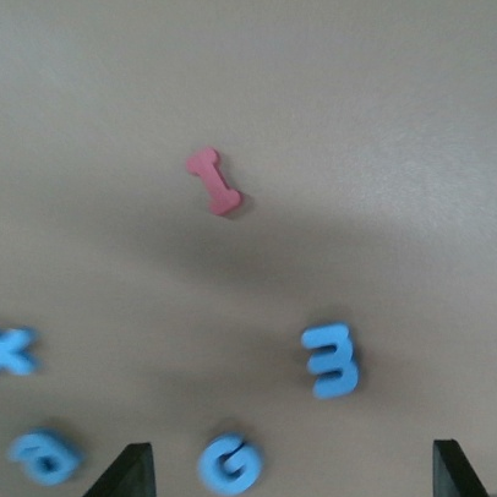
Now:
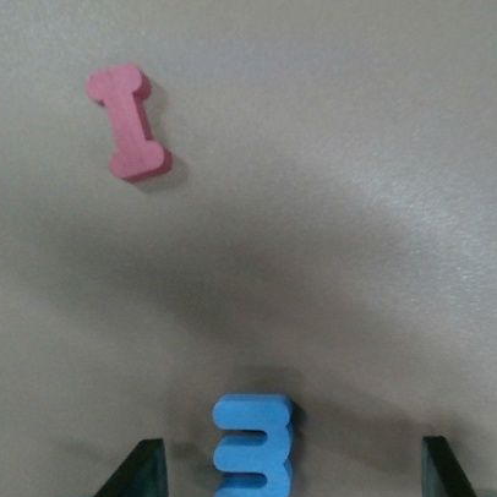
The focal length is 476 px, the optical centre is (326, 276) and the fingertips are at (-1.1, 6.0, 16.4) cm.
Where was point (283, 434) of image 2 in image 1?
[348, 343]
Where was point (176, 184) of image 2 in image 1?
[249, 210]
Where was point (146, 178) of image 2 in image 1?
[230, 211]
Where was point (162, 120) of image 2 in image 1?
[232, 175]
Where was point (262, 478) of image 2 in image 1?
[339, 373]
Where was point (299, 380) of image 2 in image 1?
[350, 313]
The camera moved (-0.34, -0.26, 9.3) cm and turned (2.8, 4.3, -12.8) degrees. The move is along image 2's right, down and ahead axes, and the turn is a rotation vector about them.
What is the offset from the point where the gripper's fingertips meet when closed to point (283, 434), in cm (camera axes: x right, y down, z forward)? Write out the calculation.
In image 1: (348, 343)
Lens distortion: small
With the camera's turn undone = (348, 343) rotated by (-2.8, -4.3, 12.8) degrees = (294, 366)
Parallax in y = 366 - 434 = -68 px
Pixels from centre = 366 - 276 = 90 px
Depth = (focal length · move down - pixels from centre · move ahead) / parallax = (476 · (-0.26) - 90 · 9.3) / (-68) = (-123.76 - 837) / (-68) = -960.76 / (-68) = 14.1 cm
Right of the camera = (x - centre x) · depth / focal length = (283 - 326) · 14.1 / 476 = -1.3 cm
Down from the camera = (y - centre y) · depth / focal length = (434 - 276) · 14.1 / 476 = 4.7 cm
From the fingertips = (right, down, depth) - fingertips = (-1.3, 4.7, 14.1) - (-1.1, 6.0, 16.4) = (-0.2, -1.3, -2.3) cm
Would the fingertips close on that exact spot? maybe
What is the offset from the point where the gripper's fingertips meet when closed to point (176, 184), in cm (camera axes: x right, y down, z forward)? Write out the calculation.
In image 1: (249, 210)
Lens distortion: small
With the camera's turn undone = (249, 210) rotated by (-2.8, -4.3, 12.8) degrees = (227, 213)
Parallax in x = 227 - 176 = 51 px
Pixels from centre = 227 - 326 = -99 px
Depth = (focal length · move right - pixels from centre · move ahead) / parallax = (476 · (-0.34) - (-99) · 9.3) / 51 = (-161.84 - (-920.7)) / 51 = 758.86 / 51 = 14.9 cm
Right of the camera = (x - centre x) · depth / focal length = (176 - 326) · 14.9 / 476 = -4.7 cm
Down from the camera = (y - centre y) · depth / focal length = (184 - 276) · 14.9 / 476 = -2.9 cm
From the fingertips = (right, down, depth) - fingertips = (-4.7, -2.9, 14.9) - (-1.1, 6.0, 16.4) = (-3.6, -8.9, -1.5) cm
Would the fingertips close on that exact spot? no
